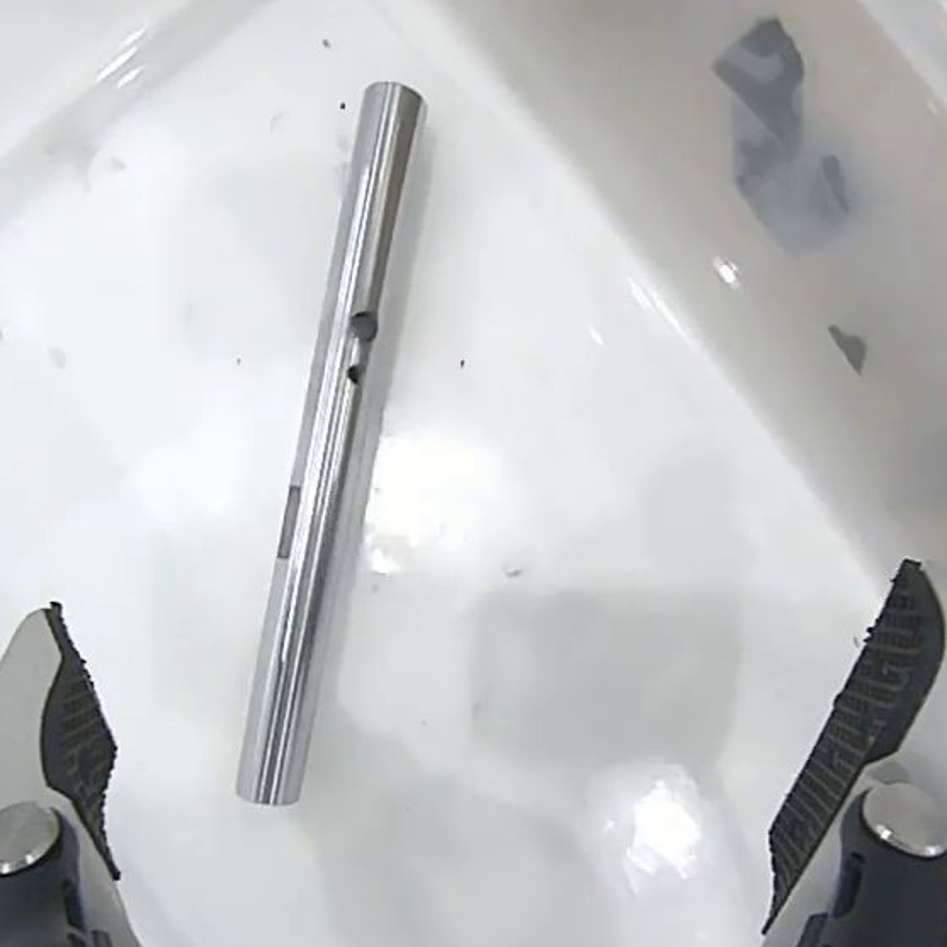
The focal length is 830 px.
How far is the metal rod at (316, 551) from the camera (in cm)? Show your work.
Actual size ≈ 16.0 cm
Edge pixels: (269, 807), (404, 85)
Size in pixels = √((404 − 269)² + (807 − 85)²) = 735 px
Depth = focal length × actual size / size in pixels = 830 × 16.0 / 735 = 18.1 cm
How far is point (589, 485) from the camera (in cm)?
17.5
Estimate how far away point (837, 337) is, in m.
0.133
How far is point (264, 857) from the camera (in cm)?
18.5
